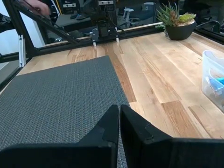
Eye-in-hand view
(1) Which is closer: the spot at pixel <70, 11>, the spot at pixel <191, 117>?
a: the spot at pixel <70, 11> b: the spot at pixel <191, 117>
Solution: b: the spot at pixel <191, 117>
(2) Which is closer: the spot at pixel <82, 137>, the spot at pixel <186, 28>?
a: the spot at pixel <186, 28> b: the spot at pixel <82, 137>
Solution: b: the spot at pixel <82, 137>
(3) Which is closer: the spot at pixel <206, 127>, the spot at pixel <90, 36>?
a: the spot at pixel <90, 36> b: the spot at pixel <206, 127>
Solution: b: the spot at pixel <206, 127>
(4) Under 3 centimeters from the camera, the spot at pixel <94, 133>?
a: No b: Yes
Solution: a: No
